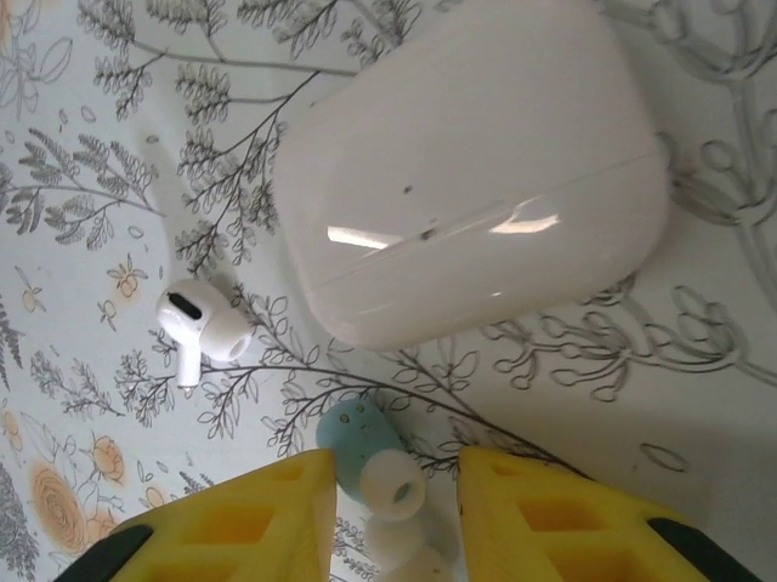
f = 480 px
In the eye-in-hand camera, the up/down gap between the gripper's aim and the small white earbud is 0.021 metres up.
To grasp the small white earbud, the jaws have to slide left.
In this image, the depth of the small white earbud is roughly 0.109 metres.
